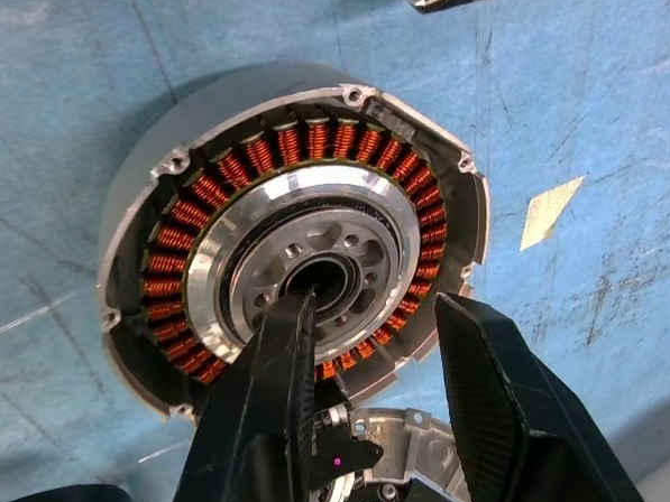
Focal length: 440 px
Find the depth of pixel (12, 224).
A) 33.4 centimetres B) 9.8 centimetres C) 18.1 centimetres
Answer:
B) 9.8 centimetres
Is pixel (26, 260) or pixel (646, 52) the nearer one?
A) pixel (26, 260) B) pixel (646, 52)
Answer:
A) pixel (26, 260)
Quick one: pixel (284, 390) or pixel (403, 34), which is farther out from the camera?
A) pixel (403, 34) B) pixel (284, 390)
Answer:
A) pixel (403, 34)
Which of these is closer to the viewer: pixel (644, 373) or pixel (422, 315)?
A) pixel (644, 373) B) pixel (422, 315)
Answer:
B) pixel (422, 315)
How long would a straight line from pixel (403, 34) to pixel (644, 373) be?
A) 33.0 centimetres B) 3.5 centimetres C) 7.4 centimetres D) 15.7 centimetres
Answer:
A) 33.0 centimetres
